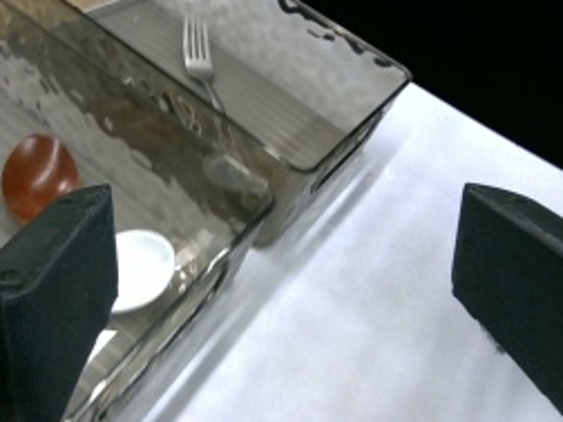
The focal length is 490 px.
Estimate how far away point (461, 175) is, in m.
0.41
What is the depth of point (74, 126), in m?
0.30
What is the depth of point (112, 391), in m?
0.17
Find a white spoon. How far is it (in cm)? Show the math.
Location: (139, 269)
Edges: (143, 306), (147, 230)
Apparent size = sqrt((147 - 143)^2 + (306 - 230)^2) = 76 px
True size: about 4.1 cm
Depth = focal length * true size / apparent size = 490 * 4.1 / 76 = 26.4 cm
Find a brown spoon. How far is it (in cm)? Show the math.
Location: (39, 177)
Edges: (3, 195), (69, 149)
Apparent size = sqrt((69 - 3)^2 + (195 - 149)^2) = 80 px
True size: about 4.4 cm
Depth = focal length * true size / apparent size = 490 * 4.4 / 80 = 26.9 cm
